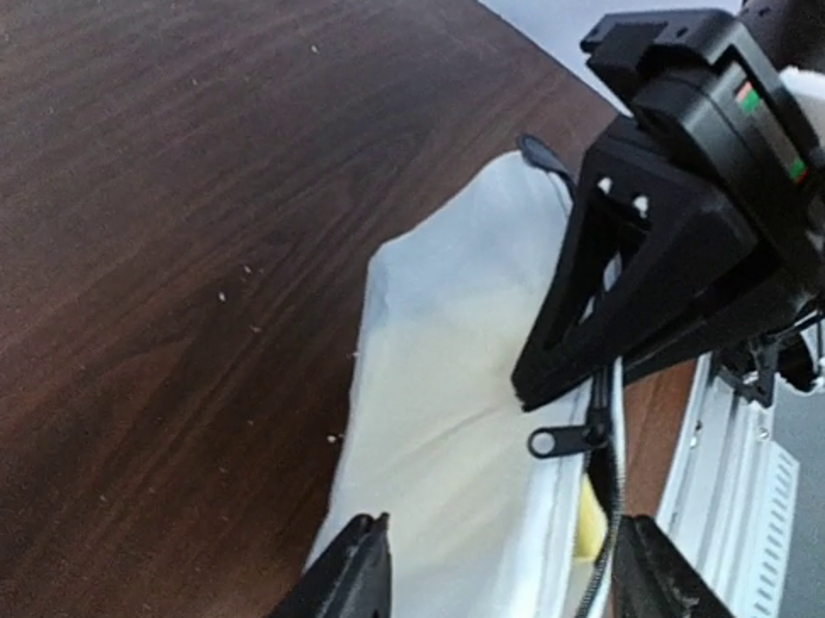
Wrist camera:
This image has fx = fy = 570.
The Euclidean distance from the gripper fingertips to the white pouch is 6 cm.
